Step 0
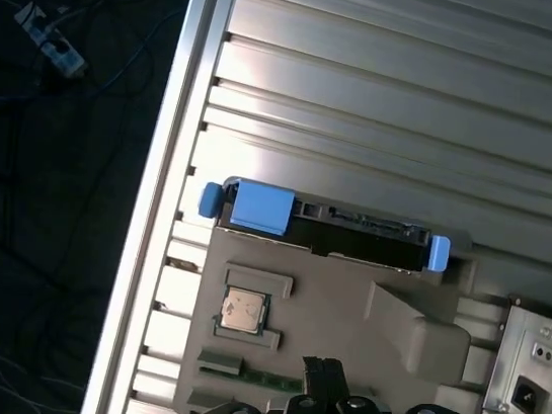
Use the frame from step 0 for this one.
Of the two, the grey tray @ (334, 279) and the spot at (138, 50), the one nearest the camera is the grey tray @ (334, 279).
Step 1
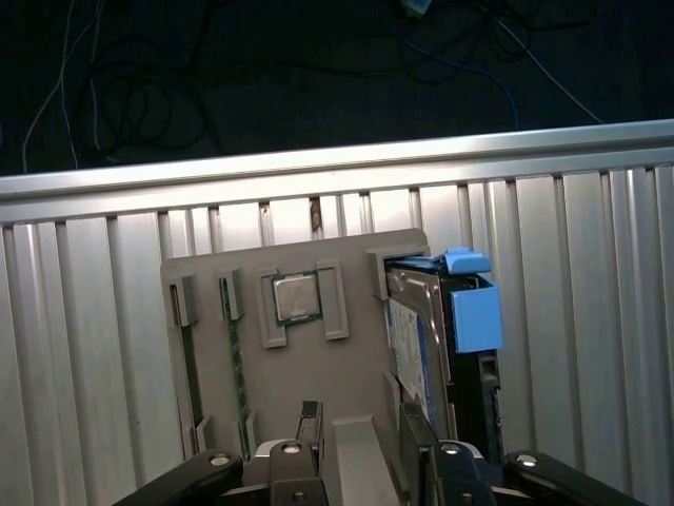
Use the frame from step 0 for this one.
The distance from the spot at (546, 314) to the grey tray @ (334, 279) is 16.1 cm.
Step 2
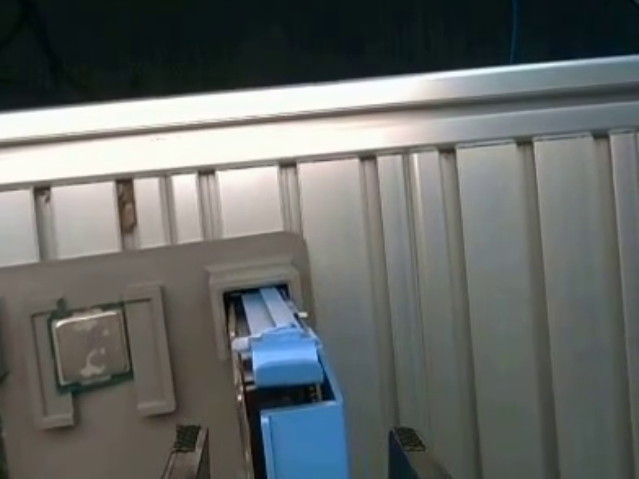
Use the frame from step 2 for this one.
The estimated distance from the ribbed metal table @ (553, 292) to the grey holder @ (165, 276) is 19.5 cm.
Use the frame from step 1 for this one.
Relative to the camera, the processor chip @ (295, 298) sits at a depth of 31.5 cm.
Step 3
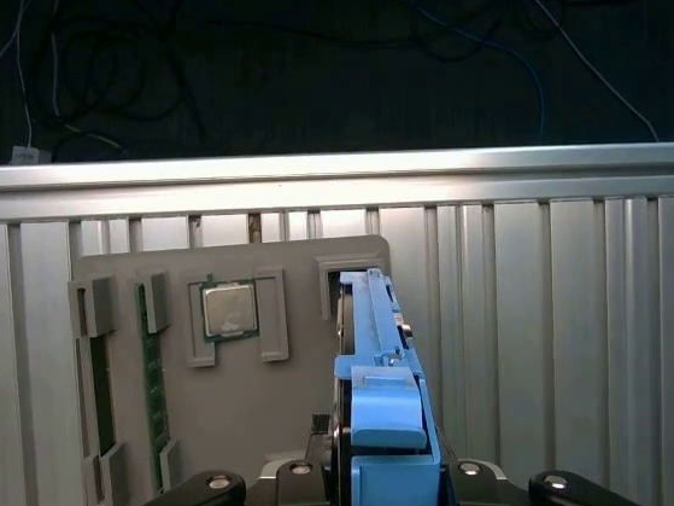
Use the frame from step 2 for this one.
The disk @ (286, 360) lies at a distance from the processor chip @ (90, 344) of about 17.0 cm.
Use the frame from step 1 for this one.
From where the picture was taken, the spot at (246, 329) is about 32.3 cm away.
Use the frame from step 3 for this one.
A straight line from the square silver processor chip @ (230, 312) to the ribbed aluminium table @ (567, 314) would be 23.3 cm long.
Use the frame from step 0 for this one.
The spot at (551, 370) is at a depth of 28.3 cm.
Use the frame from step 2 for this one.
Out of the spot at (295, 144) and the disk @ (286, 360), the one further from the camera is the spot at (295, 144).
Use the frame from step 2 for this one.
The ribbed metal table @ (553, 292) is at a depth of 34.0 cm.
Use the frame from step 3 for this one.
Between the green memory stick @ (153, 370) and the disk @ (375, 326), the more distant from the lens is the green memory stick.
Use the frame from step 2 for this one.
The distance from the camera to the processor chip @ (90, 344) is 29.3 cm.
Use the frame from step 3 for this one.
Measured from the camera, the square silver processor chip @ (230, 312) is 31.2 cm away.
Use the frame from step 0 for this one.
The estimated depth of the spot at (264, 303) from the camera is 33.2 cm.
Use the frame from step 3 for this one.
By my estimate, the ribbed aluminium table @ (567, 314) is 33.2 cm from the camera.
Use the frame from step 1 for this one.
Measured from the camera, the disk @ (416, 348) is 22.9 cm away.
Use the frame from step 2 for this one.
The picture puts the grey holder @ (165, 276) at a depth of 30.4 cm.
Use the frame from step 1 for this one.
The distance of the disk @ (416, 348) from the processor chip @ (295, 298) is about 11.6 cm.
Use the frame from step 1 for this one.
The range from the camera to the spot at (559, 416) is 34.3 cm.
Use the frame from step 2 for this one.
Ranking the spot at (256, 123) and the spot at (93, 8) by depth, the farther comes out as the spot at (93, 8).
